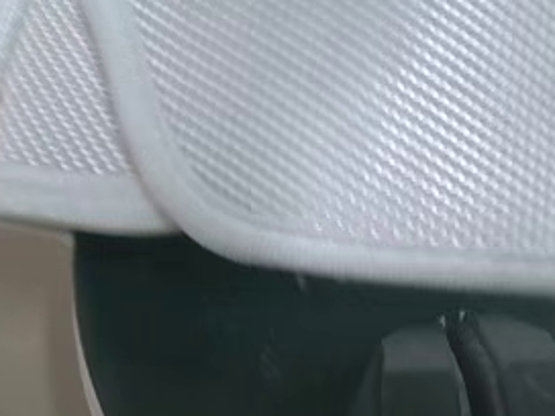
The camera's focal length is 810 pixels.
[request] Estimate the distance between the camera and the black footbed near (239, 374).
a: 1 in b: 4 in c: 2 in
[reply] b
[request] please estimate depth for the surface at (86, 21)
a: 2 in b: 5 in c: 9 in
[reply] b
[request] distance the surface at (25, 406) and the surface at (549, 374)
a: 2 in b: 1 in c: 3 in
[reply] c
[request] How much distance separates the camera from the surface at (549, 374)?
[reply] 3 in
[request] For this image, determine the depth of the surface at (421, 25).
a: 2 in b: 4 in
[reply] b
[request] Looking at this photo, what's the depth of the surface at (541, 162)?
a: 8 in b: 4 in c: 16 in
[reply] b
